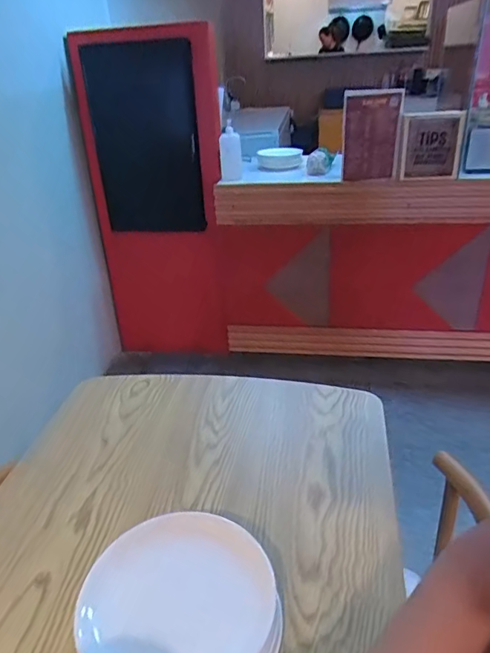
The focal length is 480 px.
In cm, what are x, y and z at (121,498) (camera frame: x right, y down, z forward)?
(-18.4, 25.6, 71.0)

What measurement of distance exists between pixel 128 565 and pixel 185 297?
1.630m

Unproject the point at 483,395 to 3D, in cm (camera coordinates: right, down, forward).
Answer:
(93.2, 26.8, 186.2)

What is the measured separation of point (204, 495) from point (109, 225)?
1539mm

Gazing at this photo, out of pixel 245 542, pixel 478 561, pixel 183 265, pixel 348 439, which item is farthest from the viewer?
pixel 183 265

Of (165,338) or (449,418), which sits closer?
(449,418)

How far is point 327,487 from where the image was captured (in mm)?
704

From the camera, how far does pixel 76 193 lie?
199.2 centimetres

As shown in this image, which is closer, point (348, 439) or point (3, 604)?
point (3, 604)

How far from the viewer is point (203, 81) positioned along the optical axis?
1.622 m

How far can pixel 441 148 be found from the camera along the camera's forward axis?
1.591 m

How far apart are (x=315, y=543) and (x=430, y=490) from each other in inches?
42.13

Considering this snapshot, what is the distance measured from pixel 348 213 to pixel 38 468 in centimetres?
136.1

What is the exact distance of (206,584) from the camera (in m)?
0.485

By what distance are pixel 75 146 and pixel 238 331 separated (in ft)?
3.222

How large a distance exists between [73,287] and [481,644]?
7.294ft

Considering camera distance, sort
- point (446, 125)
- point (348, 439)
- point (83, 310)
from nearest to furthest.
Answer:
point (348, 439) < point (446, 125) < point (83, 310)

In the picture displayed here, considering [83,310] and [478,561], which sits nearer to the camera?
[478,561]

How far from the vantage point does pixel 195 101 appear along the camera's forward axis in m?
1.690

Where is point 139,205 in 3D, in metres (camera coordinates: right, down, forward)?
(-0.423, -0.482, 1.905)

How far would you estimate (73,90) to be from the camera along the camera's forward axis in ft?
5.626

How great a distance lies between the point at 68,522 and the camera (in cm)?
67.6

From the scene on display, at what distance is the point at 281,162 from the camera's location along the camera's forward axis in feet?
6.363
